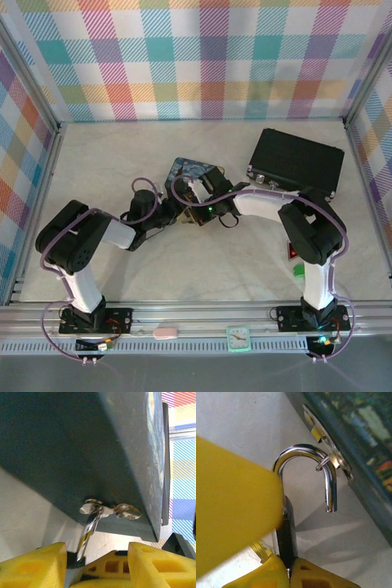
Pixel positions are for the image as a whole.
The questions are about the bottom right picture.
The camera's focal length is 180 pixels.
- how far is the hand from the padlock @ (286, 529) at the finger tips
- 23 mm, roughly.
